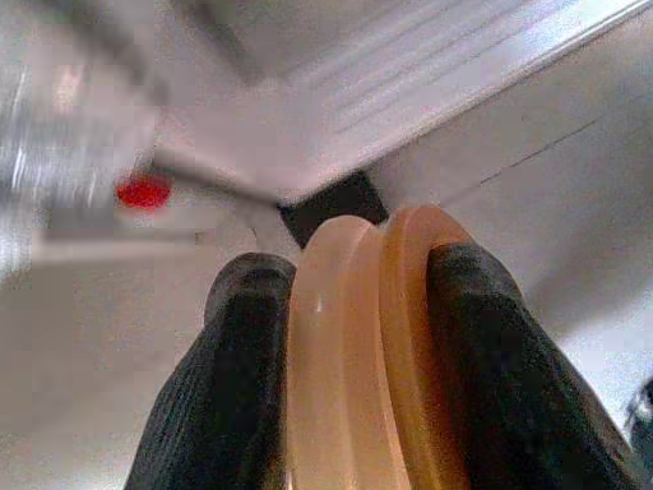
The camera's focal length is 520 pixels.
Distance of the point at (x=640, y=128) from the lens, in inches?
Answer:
23.7 inches.
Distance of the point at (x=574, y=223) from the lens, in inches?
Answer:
24.0 inches.
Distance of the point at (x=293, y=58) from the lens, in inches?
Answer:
19.9 inches.
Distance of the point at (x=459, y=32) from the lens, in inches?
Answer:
20.5 inches.
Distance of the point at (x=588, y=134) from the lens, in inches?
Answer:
23.8 inches.
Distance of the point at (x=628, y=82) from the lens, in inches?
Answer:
23.6 inches.
